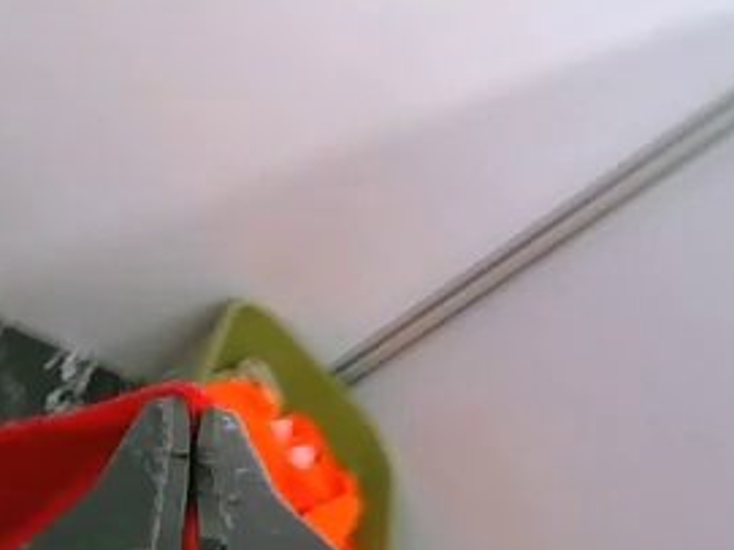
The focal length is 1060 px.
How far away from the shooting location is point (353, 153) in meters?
1.03

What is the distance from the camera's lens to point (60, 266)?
1028 millimetres

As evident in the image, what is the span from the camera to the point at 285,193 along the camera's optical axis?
104.6cm

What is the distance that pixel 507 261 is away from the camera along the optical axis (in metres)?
1.20

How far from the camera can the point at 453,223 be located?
115.3 cm

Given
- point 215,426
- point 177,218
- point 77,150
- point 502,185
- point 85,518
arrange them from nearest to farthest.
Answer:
point 85,518, point 215,426, point 77,150, point 177,218, point 502,185

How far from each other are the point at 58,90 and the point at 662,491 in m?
0.66

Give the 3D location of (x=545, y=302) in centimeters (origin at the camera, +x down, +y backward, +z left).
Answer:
(2.9, -117.0, -18.7)

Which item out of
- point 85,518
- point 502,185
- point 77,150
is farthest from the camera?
point 502,185

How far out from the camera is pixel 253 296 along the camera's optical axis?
1.15 metres

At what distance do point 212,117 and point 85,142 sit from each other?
0.382ft

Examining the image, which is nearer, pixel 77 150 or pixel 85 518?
pixel 85 518

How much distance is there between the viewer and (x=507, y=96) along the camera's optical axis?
103.4 cm

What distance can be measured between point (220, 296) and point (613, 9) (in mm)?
482

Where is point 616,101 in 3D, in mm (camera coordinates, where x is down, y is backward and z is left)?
(-170, -1081, -239)

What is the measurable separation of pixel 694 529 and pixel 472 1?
50.7cm

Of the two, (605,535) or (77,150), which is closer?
(77,150)

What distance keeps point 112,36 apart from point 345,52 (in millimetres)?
207

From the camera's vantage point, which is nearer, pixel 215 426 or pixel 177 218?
pixel 215 426

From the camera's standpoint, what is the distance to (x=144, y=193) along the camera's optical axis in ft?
3.24

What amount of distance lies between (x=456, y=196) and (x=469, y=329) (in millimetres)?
168

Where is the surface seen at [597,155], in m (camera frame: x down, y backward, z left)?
(-0.123, -1.137, -0.233)

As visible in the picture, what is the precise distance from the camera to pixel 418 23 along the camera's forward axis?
0.93 metres
